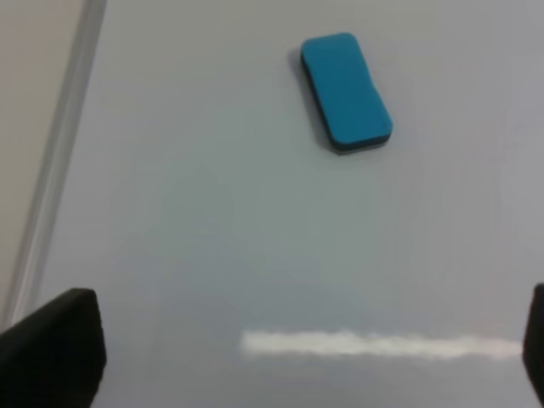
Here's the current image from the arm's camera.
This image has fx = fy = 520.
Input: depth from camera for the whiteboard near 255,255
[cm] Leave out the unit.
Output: 36.7
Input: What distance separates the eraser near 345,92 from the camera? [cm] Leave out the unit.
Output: 42.5
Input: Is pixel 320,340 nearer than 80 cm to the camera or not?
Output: yes
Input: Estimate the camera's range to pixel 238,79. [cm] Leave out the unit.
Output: 43.9
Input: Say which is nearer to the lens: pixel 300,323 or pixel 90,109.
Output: pixel 300,323
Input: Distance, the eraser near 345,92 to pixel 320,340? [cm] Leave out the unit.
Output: 20.2
